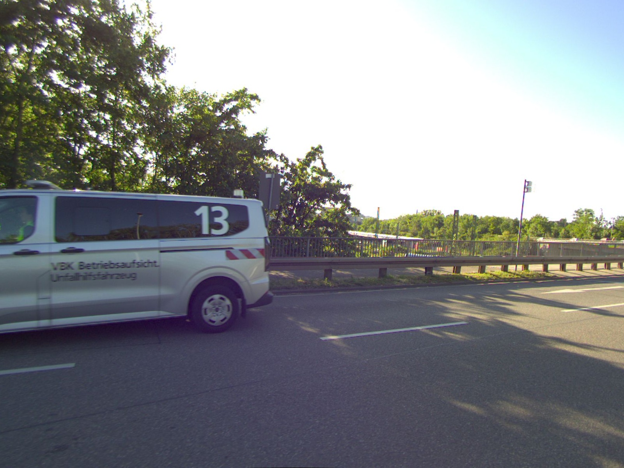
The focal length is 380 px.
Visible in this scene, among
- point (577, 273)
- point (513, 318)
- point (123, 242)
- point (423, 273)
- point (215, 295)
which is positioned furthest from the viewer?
point (577, 273)

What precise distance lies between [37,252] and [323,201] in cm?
1259

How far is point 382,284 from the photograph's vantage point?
1090 cm

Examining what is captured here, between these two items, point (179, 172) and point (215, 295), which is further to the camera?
point (179, 172)

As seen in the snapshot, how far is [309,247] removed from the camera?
628 centimetres

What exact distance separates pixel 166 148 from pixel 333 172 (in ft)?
30.9

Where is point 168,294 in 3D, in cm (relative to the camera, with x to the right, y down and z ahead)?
(-198, 80, 518)

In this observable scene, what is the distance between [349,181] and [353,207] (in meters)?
3.01

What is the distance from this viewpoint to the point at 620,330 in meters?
6.55

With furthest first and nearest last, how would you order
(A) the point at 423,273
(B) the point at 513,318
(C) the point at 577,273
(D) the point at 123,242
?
(C) the point at 577,273
(A) the point at 423,273
(B) the point at 513,318
(D) the point at 123,242

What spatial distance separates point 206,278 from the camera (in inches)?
213

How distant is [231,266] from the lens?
5565 millimetres

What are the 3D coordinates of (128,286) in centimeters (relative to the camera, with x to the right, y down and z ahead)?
(-242, 67, 494)

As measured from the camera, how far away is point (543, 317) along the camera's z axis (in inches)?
289

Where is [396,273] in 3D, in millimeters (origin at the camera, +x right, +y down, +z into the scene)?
(2578, 1162, 11953)

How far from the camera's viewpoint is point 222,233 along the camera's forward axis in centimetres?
568

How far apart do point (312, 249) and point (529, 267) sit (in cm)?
1267

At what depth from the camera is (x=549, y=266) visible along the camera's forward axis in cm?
1697

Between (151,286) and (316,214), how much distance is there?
13193 millimetres

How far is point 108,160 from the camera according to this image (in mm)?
13385

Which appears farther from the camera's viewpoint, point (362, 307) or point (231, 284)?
point (362, 307)

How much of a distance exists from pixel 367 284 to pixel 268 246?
17.3 ft

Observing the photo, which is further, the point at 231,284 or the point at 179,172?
the point at 179,172
